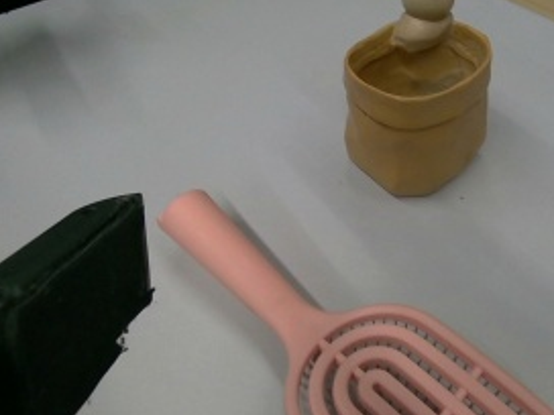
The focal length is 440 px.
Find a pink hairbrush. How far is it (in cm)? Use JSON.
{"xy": [381, 365], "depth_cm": 17.9}
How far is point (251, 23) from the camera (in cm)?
40.3
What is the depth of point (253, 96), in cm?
33.6
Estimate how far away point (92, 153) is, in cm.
31.1
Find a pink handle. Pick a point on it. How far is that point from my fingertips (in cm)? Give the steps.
Where the fingertips would meet: pixel (352, 200), depth ≈ 11.2 cm
Pink handle: pixel (198, 226), depth ≈ 22.4 cm
Ahead = object depth - fingertip depth = 22.4 - 11.2 = 11.2 cm
Right of the fingertips ≈ -6.9 cm
Down from the fingertips ≈ 2.0 cm
Total distance = √(ahead² + right² + down²) = √(11.2² + (-6.9)² + 2.0²) = 13.3 cm
